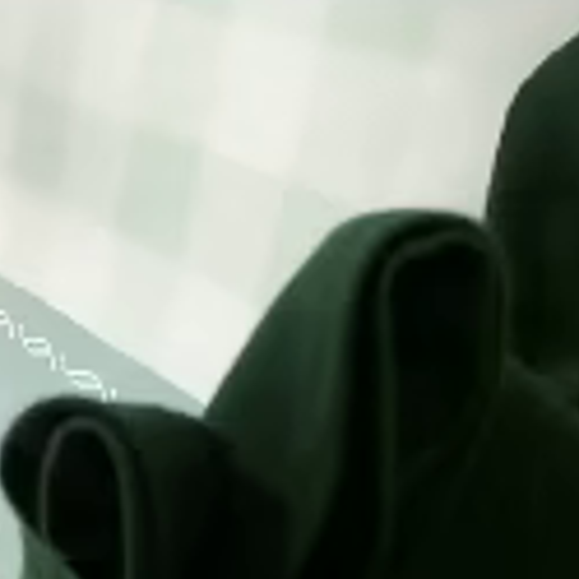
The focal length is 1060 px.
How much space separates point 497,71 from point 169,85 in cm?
12.8

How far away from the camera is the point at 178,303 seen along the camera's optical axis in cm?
36.1

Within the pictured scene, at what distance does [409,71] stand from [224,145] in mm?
74

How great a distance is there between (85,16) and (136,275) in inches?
3.83

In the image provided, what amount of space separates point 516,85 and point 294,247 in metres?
0.081

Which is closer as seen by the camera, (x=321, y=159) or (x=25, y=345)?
(x=321, y=159)

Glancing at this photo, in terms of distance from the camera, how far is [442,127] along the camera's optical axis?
0.927 ft

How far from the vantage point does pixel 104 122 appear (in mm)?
390

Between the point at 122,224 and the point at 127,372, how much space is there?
53 mm

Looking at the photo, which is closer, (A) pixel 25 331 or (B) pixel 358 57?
(B) pixel 358 57

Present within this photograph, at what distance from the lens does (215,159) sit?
0.346m

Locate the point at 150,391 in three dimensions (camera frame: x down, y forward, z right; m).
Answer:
(0.036, 0.373, -0.049)

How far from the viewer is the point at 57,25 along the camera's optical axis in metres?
0.409

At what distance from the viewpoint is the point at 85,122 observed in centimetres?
39.9

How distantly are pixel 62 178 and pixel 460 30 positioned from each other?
184mm

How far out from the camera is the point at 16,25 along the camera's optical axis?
0.431 m

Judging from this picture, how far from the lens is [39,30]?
16.47 inches

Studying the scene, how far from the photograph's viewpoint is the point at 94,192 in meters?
0.395

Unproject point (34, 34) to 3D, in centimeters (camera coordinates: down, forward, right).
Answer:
(-9.9, 42.1, -9.9)

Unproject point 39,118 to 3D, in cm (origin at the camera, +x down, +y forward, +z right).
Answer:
(-6.8, 42.1, -9.8)

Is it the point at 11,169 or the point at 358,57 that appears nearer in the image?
the point at 358,57
